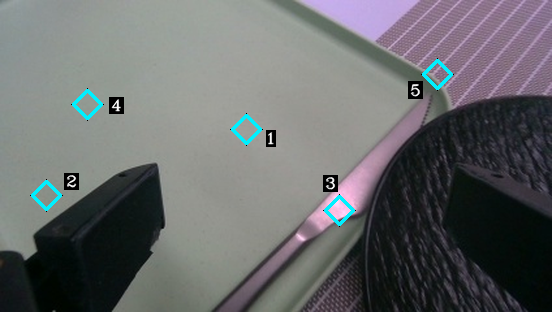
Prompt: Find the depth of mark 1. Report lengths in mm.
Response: 191

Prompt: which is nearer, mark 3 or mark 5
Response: mark 3

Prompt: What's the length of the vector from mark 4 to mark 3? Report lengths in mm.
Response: 194

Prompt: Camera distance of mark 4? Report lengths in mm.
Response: 207

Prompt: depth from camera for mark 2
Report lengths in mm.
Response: 178

